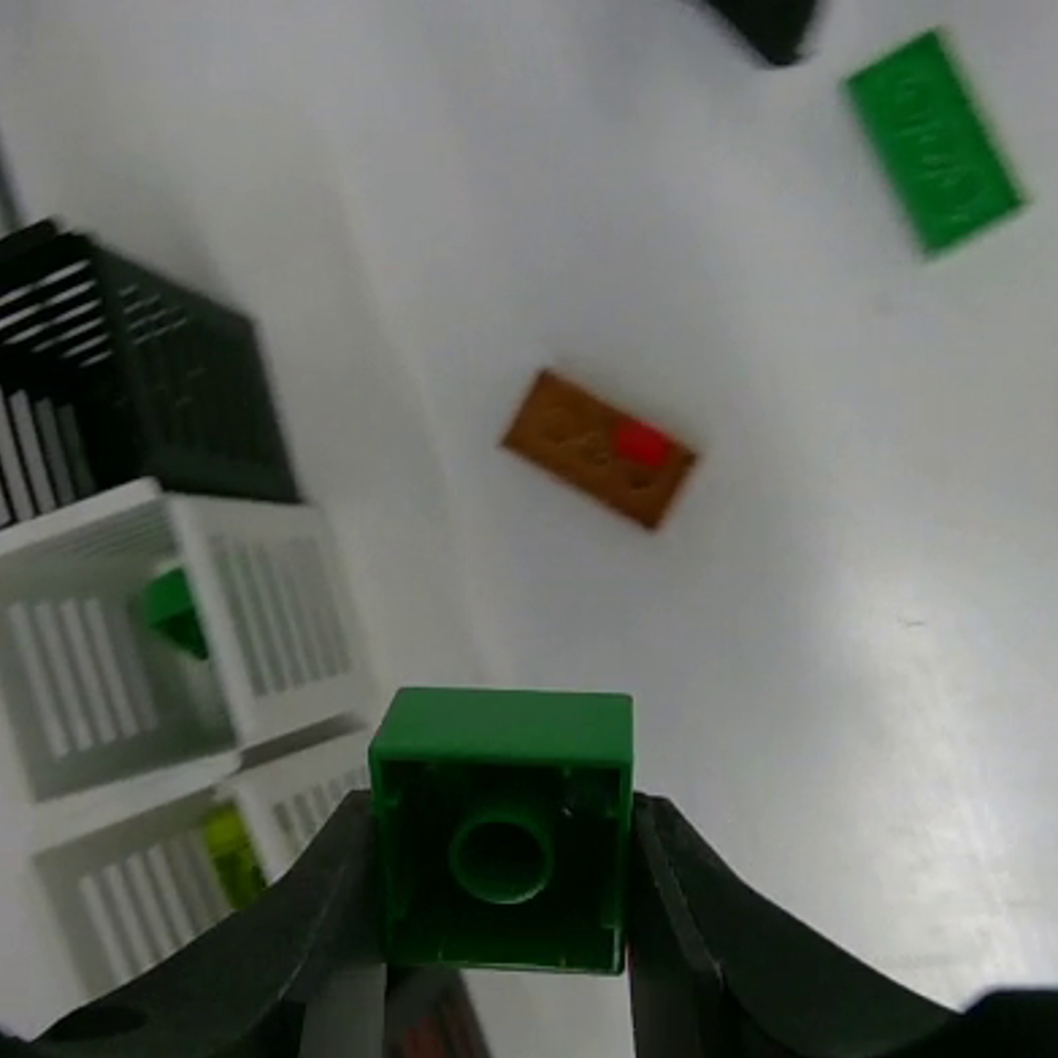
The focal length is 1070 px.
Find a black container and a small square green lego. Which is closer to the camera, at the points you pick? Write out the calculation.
Black container: pixel (52, 377), depth ≈ 39.0 cm
Small square green lego: pixel (501, 786), depth ≈ 13.5 cm
Compare the depths: 13.5 < 39.0
Closer to the camera: small square green lego
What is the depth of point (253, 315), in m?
0.400
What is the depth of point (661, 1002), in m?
0.108
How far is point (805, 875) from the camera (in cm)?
36.7
